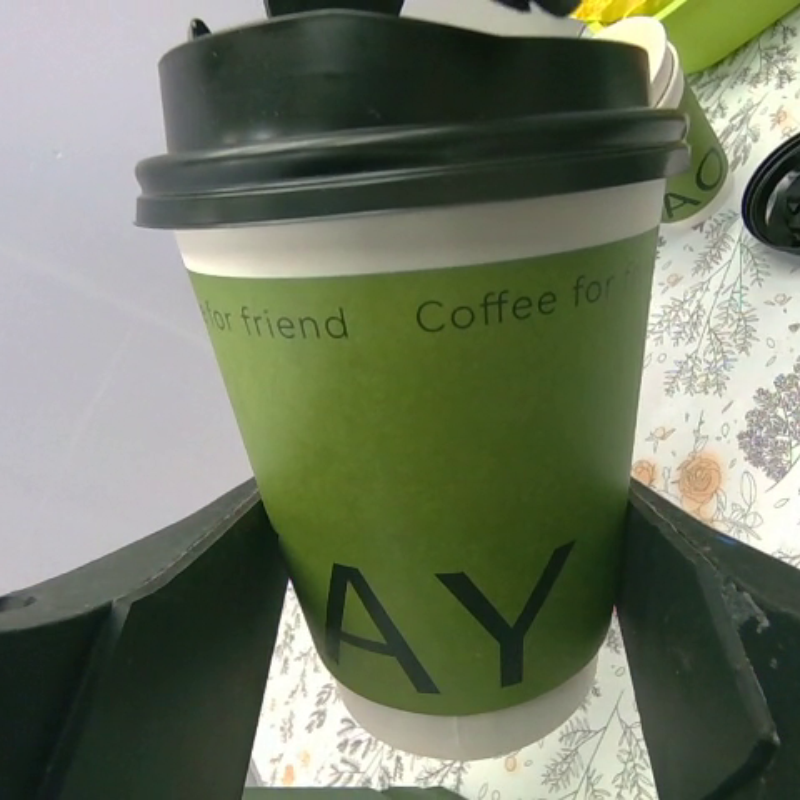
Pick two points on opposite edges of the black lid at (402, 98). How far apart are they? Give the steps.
Actual span ≈ 6.5 cm
Endpoints: (165, 120), (645, 77)
Span in the image = sqrt((645 - 165)^2 + (120 - 77)^2) = 482 px
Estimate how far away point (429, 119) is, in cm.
7.4
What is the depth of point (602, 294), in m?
0.089
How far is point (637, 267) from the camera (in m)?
0.094
